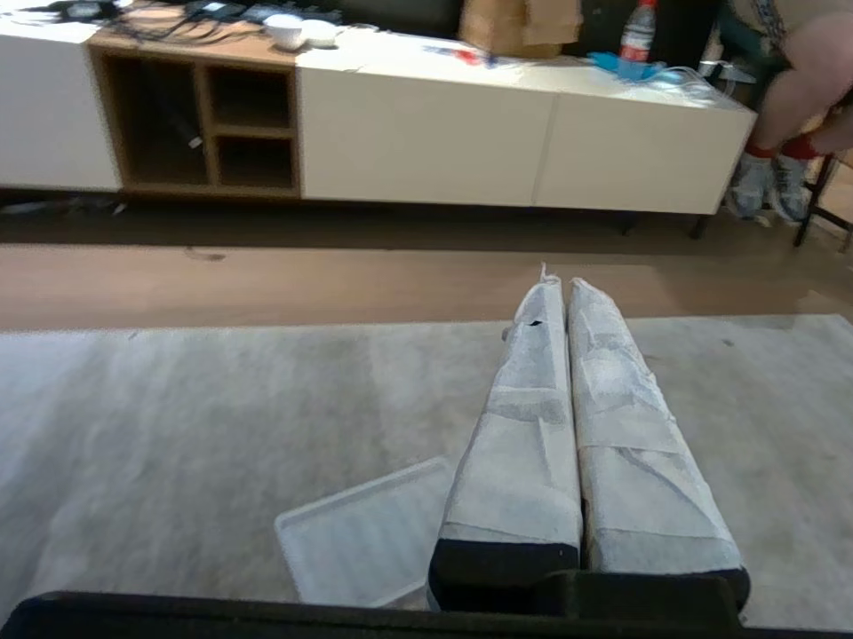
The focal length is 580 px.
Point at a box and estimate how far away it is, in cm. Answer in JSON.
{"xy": [514, 27], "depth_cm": 147.1}
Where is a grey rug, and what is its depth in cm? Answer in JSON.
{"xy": [135, 440], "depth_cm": 87.8}
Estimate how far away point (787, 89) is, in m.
1.419
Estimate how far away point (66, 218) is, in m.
1.335
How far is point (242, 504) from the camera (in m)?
0.823
